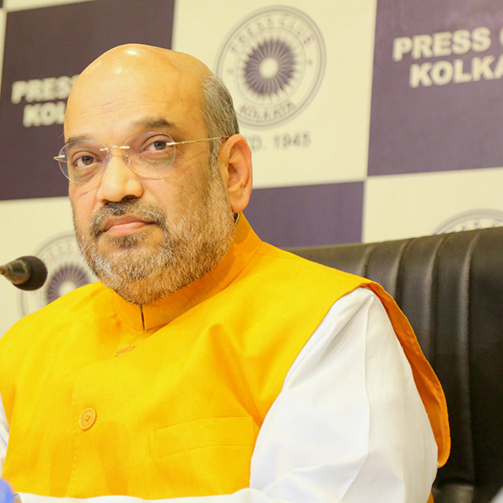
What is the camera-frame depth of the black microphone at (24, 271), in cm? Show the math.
Edge pixels: (1, 274), (47, 273)
Actual size across the view ≈ 3.8 cm
Size in the image = √((47 − 1)² + (274 − 273)²) = 46 px
Focal length ≈ 1950 px
Distance = focal length × actual size / size in the image = 1950 × 3.8 / 46 = 161.1 cm
